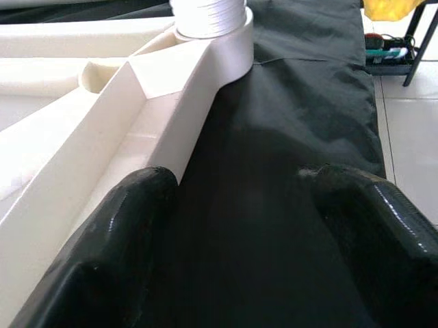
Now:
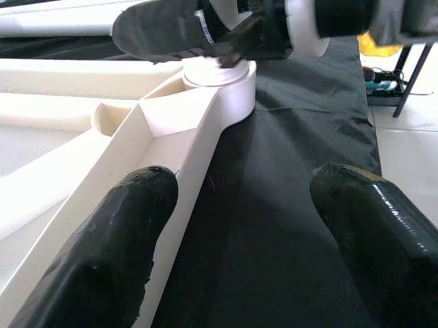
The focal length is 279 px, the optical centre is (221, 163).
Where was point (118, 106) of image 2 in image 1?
[107, 65]
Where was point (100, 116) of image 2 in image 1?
[89, 75]
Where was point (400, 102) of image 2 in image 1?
[410, 70]
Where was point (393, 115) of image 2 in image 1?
[403, 84]
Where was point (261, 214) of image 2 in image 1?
[253, 164]
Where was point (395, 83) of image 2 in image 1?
[405, 49]
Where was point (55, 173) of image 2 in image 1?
[47, 131]
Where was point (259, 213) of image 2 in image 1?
[251, 163]
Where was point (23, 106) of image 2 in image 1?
[15, 71]
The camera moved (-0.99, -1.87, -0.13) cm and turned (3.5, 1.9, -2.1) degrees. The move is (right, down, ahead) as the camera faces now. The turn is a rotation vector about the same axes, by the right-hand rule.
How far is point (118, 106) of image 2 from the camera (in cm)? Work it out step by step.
Match in image 1: (107, 65)
Lens distortion: small
Corrected for the turn = (107, 65) rotated by (-3.5, -1.9, 2.1) degrees = (102, 78)
Parallax in y = 78 - 106 = -28 px
Pixels from centre = 78 - 163 = -85 px
Depth = (focal length · move down - pixels from centre · move ahead) / parallax = (279 · (-1.87) - (-85) · (-0.13)) / (-28) = (-521.73 - 11.05) / (-28) = -532.78 / (-28) = 19.0 cm
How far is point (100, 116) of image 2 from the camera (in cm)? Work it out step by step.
Match in image 1: (89, 75)
Lens distortion: small
Corrected for the turn = (89, 75) rotated by (-3.5, -1.9, 2.1) degrees = (83, 87)
Parallax in y = 87 - 116 = -29 px
Pixels from centre = 87 - 163 = -76 px
Depth = (focal length · move down - pixels from centre · move ahead) / parallax = (279 · (-1.87) - (-76) · (-0.13)) / (-29) = (-521.73 - 9.88) / (-29) = -531.61 / (-29) = 18.3 cm
